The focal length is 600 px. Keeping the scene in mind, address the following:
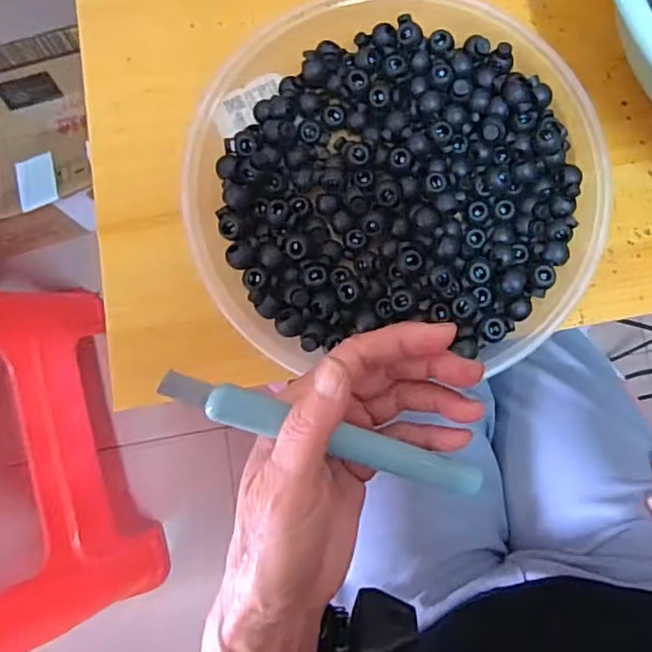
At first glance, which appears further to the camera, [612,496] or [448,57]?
[612,496]

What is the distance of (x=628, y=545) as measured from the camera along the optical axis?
0.41 metres

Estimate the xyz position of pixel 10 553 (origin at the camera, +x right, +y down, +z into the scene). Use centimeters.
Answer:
(-45.8, 33.5, 105.0)

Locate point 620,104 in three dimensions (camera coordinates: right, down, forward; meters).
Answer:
(0.189, -0.143, 0.345)

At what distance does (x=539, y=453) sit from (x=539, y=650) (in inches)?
5.72

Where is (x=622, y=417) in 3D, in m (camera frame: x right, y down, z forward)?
(0.249, 0.077, 0.474)

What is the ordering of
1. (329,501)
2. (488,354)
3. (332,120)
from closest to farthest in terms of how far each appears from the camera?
1. (329,501)
2. (488,354)
3. (332,120)

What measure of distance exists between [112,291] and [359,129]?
173mm

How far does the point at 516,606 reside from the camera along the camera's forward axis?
389 millimetres

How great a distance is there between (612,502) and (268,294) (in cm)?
30.4

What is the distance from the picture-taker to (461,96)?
32.7cm

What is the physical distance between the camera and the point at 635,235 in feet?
1.11

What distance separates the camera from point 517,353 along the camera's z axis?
0.31 meters

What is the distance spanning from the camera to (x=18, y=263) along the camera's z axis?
916 millimetres

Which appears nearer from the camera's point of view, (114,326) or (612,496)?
(114,326)

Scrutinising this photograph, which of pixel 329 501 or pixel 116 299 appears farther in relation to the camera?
pixel 116 299

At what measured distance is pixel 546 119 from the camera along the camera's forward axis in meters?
0.33

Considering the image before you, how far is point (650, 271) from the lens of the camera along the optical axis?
0.34 m

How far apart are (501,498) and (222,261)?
304mm

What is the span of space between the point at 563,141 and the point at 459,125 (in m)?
0.06

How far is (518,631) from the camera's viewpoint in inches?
14.90

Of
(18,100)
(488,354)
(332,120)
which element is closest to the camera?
(488,354)

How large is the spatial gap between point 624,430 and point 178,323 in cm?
35.3
